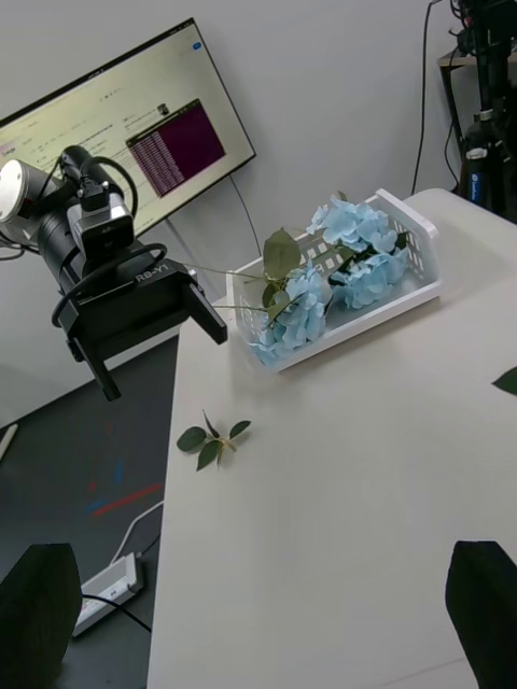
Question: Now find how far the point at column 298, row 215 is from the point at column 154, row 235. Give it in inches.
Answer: Roughly 31.8 in.

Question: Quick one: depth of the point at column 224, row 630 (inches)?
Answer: Roughly 18.3 in.

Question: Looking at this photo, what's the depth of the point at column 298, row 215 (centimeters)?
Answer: Roughly 237.6 cm.

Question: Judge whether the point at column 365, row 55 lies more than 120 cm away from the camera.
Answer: Yes.

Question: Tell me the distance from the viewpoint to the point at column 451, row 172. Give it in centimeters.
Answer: Roughly 237.2 cm.

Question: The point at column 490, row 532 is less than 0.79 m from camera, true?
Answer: Yes.

